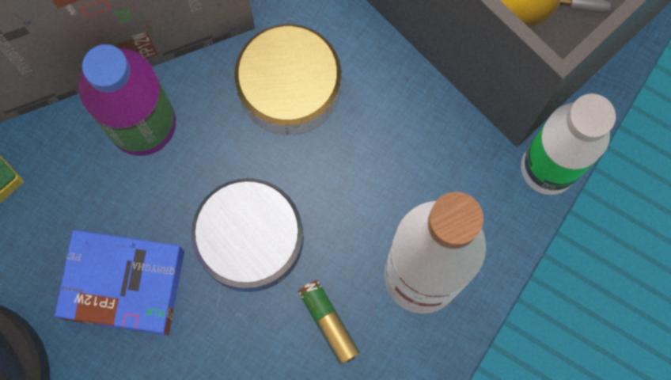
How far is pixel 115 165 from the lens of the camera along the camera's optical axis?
0.816 metres

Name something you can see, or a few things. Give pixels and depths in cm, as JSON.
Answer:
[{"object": "box", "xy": [119, 283], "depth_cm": 76.6}, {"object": "bottle", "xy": [568, 144], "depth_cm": 70.0}]

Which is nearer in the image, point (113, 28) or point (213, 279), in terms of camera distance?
point (113, 28)

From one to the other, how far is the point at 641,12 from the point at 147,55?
37.8 cm

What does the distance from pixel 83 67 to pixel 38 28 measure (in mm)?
43

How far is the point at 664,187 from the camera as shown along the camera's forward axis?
5.248ft

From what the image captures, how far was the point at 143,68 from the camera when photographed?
723mm

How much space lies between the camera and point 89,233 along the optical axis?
77.5 cm

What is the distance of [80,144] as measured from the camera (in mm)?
819

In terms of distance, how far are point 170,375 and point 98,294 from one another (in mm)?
83

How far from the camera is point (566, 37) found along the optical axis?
2.745ft

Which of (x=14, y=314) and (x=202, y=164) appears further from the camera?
(x=202, y=164)

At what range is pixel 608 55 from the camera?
0.783m

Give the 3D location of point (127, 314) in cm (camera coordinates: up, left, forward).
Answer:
(-9.4, 15.6, 76.1)

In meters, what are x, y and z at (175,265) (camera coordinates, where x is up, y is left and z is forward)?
(-0.058, 0.122, 0.770)

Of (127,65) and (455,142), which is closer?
(127,65)

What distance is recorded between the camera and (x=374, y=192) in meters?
0.811

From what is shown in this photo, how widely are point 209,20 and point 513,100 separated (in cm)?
24.3
